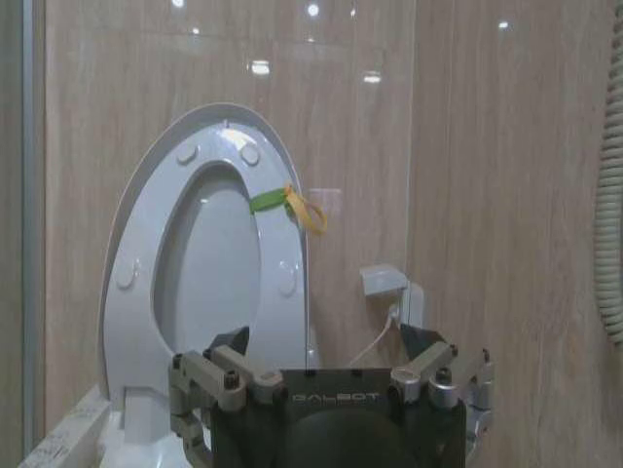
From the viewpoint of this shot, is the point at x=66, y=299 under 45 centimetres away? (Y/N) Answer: N
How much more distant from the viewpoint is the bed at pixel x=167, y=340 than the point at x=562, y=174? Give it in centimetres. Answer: I don't see a bed.
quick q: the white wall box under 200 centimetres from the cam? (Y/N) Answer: Y
